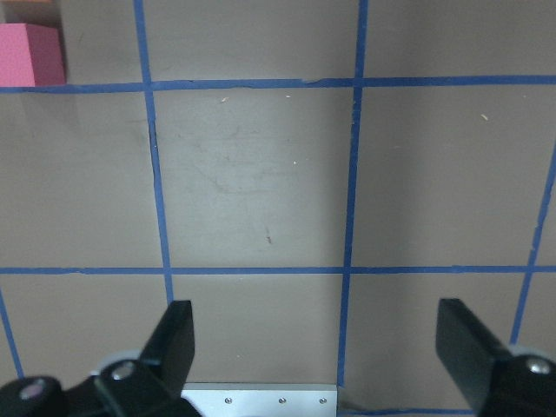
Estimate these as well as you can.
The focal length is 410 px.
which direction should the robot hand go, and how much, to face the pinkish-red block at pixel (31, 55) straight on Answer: 269 millimetres to the left / 136 millimetres up
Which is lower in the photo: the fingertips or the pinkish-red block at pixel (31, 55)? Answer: the fingertips
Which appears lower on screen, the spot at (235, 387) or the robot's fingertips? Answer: the spot at (235, 387)
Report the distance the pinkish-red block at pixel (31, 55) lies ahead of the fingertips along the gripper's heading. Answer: 269 millimetres
